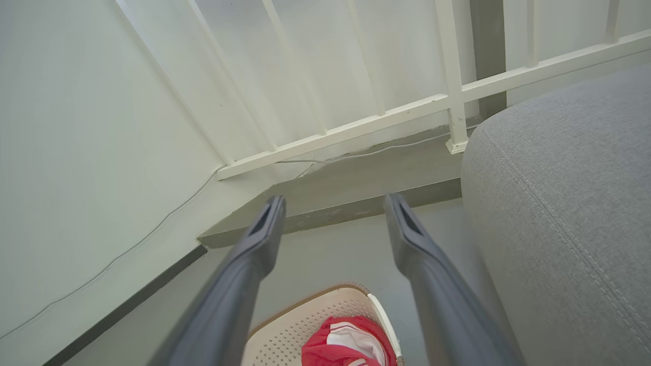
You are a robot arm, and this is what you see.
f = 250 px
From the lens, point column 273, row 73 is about ninety-four centimetres away.
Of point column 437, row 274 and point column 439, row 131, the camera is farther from point column 439, row 131.
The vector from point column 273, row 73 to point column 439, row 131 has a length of sixty-six centimetres.
